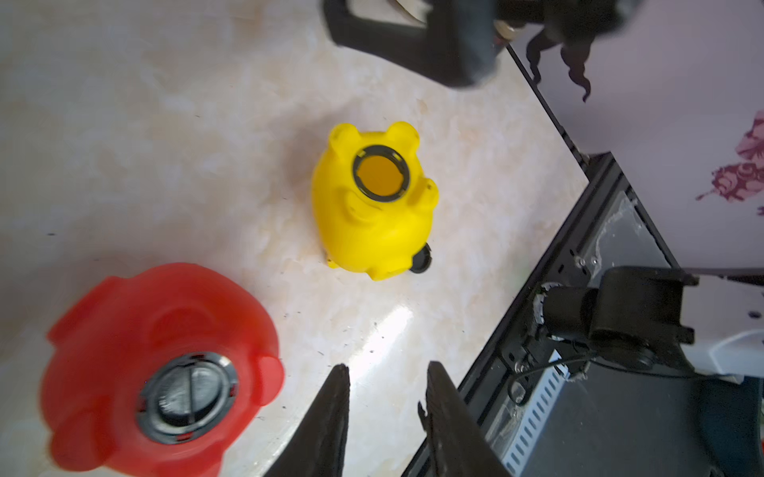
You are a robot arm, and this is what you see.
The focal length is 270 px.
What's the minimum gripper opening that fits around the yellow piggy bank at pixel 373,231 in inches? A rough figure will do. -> 4
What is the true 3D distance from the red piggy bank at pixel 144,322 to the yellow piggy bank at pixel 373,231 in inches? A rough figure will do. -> 5
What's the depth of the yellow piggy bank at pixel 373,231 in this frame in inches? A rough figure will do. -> 8
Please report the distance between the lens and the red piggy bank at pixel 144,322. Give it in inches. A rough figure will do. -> 5
